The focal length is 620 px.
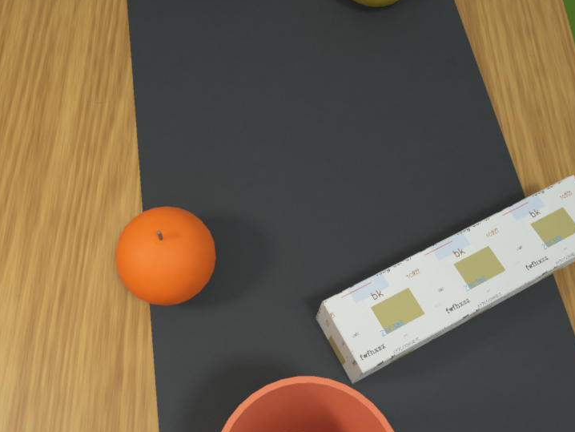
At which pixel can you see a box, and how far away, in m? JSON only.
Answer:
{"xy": [459, 277], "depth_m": 0.391}

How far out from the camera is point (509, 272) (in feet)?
1.295

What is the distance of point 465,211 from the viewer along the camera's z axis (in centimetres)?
45.5

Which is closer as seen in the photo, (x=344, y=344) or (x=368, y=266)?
(x=344, y=344)

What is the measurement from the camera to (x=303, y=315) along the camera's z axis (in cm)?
41.5

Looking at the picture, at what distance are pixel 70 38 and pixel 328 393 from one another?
0.360 metres

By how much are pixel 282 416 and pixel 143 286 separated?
0.364 ft

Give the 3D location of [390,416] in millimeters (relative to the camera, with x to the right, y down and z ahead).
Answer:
(64, 125, 392)

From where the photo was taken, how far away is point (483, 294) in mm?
388

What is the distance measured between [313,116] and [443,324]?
190 millimetres

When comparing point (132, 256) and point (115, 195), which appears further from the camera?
point (115, 195)

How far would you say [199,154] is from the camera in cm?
46.0

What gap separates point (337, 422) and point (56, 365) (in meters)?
0.184

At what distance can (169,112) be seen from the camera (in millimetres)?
473

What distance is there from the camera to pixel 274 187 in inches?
17.81

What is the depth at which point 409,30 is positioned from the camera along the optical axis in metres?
0.522

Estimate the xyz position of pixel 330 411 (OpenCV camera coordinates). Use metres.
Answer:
(0.022, 0.101, 0.324)

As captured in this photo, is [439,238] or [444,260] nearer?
[444,260]
